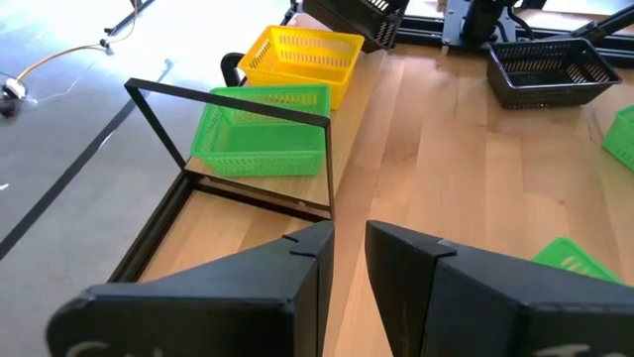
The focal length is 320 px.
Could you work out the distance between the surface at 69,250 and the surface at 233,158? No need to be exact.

Best guess: 1.45 m.

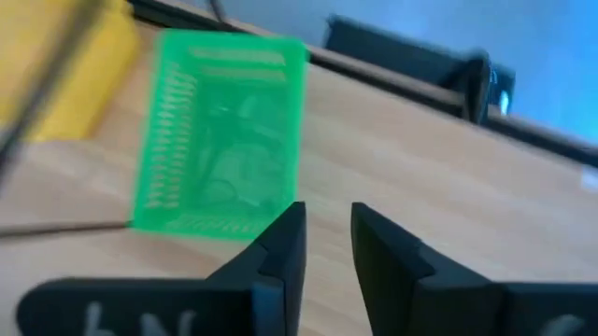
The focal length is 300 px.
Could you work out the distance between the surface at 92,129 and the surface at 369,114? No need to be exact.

Best guess: 0.30 m.

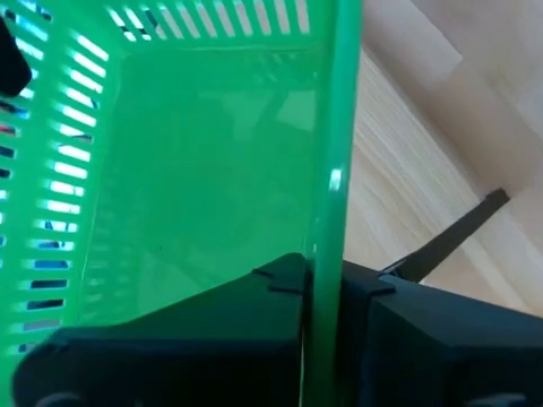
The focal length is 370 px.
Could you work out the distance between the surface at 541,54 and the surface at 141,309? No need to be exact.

Best guess: 0.30 m.

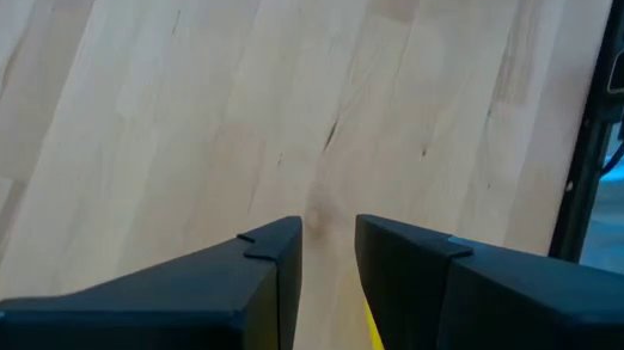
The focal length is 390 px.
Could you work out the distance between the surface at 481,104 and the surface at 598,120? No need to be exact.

Best guess: 0.12 m.

